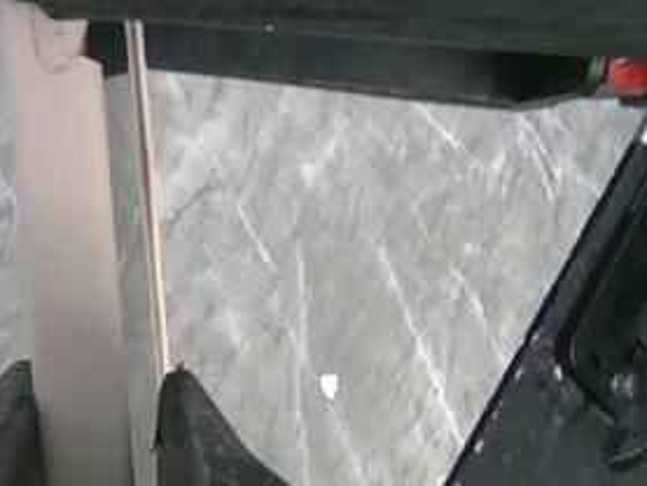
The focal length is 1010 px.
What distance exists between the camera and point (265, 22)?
0.365ft

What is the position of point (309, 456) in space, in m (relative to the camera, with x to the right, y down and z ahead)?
(-0.006, 0.081, 0.383)

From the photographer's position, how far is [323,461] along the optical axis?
1.269 feet

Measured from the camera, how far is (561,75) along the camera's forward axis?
177 millimetres

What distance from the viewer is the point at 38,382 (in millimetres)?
122

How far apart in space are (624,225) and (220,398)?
0.224 m

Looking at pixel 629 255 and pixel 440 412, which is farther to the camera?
pixel 629 255

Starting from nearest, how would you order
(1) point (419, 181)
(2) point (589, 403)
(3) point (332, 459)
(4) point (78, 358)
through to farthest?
(4) point (78, 358), (3) point (332, 459), (1) point (419, 181), (2) point (589, 403)

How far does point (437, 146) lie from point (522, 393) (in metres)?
0.114

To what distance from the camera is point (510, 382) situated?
45.1cm

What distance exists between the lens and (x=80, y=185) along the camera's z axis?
0.390ft

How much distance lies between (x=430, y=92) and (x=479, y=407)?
265mm

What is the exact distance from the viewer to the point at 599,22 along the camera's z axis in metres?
0.102

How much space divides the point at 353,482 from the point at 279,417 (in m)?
0.044

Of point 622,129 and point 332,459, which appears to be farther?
point 622,129

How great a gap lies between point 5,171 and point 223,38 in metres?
0.148

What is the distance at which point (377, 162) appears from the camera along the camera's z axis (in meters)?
0.410

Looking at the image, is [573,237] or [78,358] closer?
[78,358]

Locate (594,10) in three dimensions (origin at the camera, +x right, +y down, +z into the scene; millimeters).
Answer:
(25, -22, 102)

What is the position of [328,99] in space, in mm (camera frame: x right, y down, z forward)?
(0, -55, 396)

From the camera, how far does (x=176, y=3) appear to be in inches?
4.36

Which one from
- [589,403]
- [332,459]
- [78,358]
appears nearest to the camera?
[78,358]

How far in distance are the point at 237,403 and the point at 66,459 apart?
241mm
